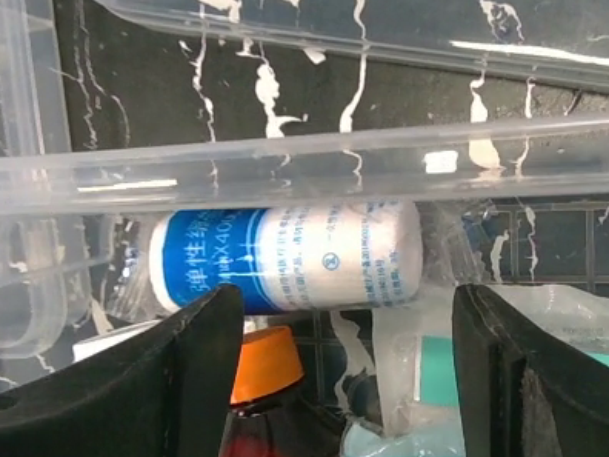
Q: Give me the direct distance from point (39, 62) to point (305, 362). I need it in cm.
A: The distance is about 14.5 cm.
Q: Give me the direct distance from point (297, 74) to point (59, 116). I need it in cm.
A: The distance is about 9.8 cm.
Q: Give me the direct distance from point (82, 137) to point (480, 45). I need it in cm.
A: The distance is about 15.0 cm.
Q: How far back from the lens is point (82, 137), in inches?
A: The camera is 9.4 in from point (82, 137).
